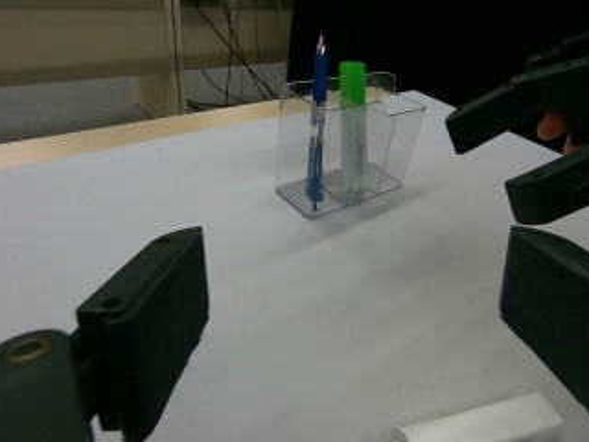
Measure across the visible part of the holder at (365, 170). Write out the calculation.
Real size ≈ 13.1 cm
Opposite edges: (278, 145), (415, 145)
Size in pixels = 415 - 278 = 137 px
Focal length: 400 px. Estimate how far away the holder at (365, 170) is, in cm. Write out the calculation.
Depth = focal length · real size / size in pixels = 400 · 13.1 / 137 = 38.2 cm
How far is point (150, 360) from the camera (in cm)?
6.9
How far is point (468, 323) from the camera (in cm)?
27.9
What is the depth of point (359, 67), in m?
0.35
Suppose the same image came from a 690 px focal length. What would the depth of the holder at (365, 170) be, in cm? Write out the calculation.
Depth = focal length · real size / size in pixels = 690 · 13.1 / 137 = 66.0 cm
